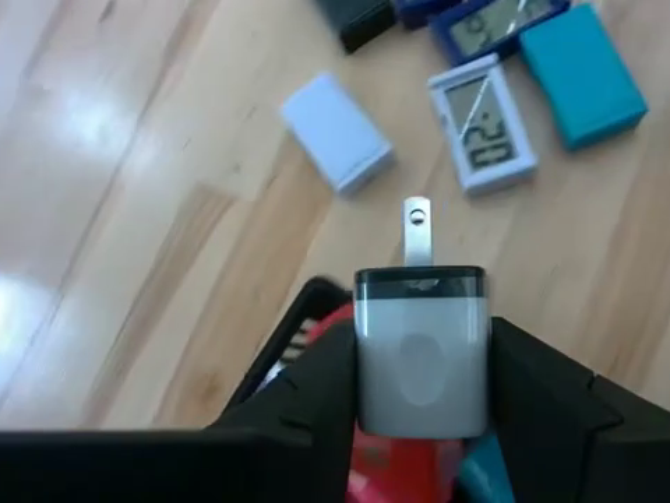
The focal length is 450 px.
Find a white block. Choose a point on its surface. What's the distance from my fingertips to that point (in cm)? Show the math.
Where the fingertips would meet: at (424, 335), depth ~ 11.0 cm
White block: at (337, 132), depth ~ 23.1 cm
Forward = object depth - fingertip depth = 23.1 - 11.0 = 12.1 cm
Right of the fingertips ~ -3.3 cm
Down from the fingertips ~ -8.2 cm
Total distance = sqrt(forward**2 + right**2 + down**2) = sqrt(12.1**2 + (-3.3)**2 + (-8.2)**2) = 15.0 cm
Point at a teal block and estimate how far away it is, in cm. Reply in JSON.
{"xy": [584, 74], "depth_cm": 20.7}
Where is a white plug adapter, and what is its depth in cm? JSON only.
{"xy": [419, 348], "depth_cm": 8.9}
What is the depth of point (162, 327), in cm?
25.2
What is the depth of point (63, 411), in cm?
25.8
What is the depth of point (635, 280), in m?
0.20
